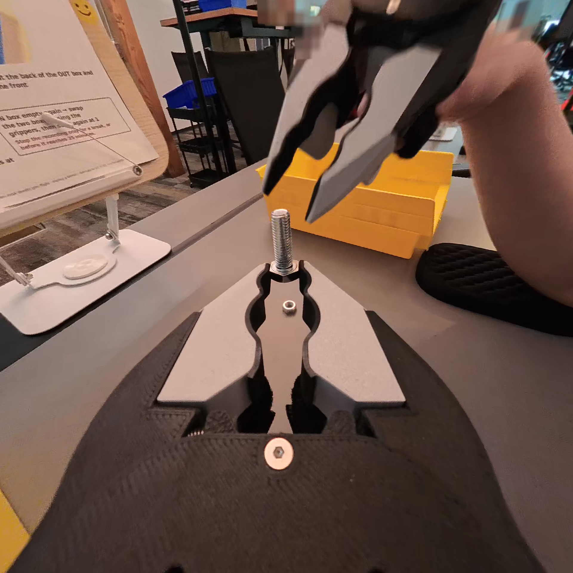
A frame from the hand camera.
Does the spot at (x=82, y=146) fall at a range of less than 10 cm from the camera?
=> no
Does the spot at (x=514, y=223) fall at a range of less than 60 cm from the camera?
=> yes
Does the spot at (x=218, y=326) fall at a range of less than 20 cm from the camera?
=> yes
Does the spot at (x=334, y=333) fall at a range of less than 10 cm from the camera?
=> yes
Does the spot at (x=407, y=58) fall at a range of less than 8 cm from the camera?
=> no
